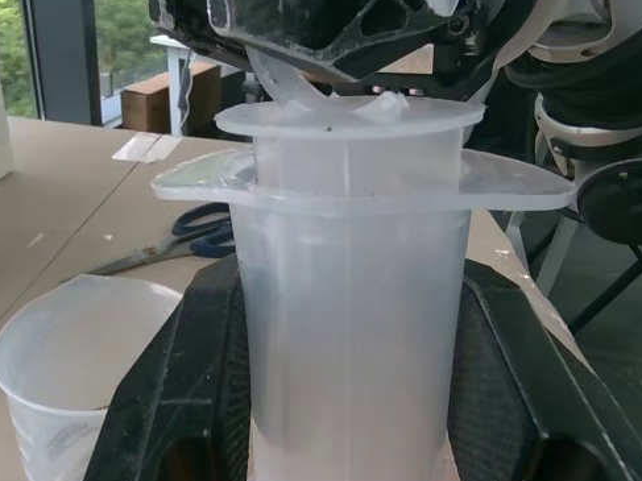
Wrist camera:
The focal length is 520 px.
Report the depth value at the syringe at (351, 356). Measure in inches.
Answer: roughly 3 in
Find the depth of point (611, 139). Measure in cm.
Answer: roughly 26 cm
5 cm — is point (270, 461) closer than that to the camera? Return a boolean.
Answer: false
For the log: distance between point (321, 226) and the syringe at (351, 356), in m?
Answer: roughly 0.02 m
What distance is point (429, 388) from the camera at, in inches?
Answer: roughly 3 in
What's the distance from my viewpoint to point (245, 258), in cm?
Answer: roughly 8 cm
